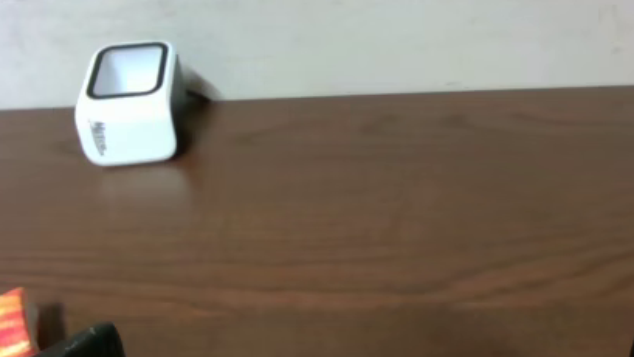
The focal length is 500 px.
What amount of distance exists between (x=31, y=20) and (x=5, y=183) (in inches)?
8.35

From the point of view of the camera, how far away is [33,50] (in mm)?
626

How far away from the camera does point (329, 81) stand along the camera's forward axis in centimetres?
61.2

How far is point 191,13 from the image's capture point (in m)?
0.586

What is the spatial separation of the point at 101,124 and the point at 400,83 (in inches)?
12.92

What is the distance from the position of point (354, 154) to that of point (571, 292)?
0.243 meters

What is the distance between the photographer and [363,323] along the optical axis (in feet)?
1.015

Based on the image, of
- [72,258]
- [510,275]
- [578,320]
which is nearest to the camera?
[578,320]

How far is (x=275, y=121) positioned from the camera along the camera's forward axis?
0.571 meters

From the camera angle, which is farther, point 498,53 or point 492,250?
point 498,53

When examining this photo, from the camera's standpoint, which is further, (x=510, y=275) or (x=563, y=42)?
(x=563, y=42)

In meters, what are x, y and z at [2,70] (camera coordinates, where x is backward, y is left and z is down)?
(-0.645, 0.374, -0.129)

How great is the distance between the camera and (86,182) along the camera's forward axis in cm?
49.7

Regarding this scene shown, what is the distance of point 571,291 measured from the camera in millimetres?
311

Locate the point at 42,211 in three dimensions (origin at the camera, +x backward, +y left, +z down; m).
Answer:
(-0.458, 0.234, 0.029)

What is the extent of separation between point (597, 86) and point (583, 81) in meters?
0.019

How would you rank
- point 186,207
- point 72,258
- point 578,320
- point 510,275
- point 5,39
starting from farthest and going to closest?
point 5,39 > point 186,207 > point 72,258 > point 510,275 > point 578,320

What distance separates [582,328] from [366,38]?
1.315 feet

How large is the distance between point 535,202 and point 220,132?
1.092 ft

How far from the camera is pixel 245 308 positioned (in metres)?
0.333

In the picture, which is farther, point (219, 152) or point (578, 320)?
point (219, 152)

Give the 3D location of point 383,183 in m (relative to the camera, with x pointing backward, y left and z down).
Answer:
(-0.443, -0.060, 0.005)

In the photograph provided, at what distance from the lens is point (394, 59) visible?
59.0 centimetres
